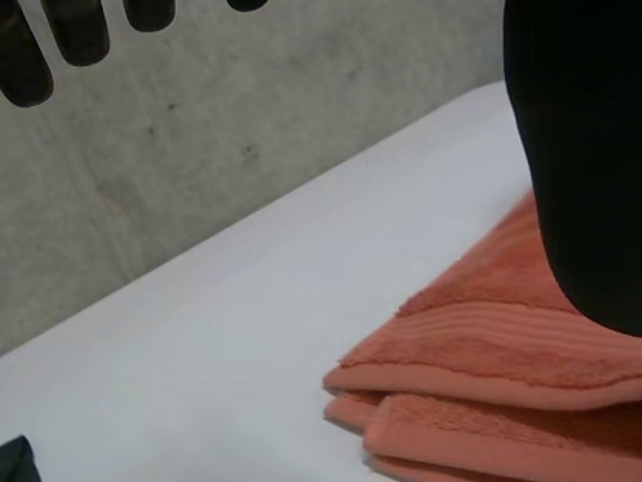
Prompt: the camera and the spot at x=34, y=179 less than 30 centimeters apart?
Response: no

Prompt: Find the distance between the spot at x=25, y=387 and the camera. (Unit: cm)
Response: 52 centimeters.

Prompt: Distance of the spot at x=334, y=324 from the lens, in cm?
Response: The spot at x=334, y=324 sits about 42 centimeters away.

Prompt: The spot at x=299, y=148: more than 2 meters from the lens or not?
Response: no

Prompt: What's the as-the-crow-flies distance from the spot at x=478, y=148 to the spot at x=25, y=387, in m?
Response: Just about 0.52 meters.

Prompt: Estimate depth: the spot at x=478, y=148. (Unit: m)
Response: The spot at x=478, y=148 sits about 0.68 meters away.

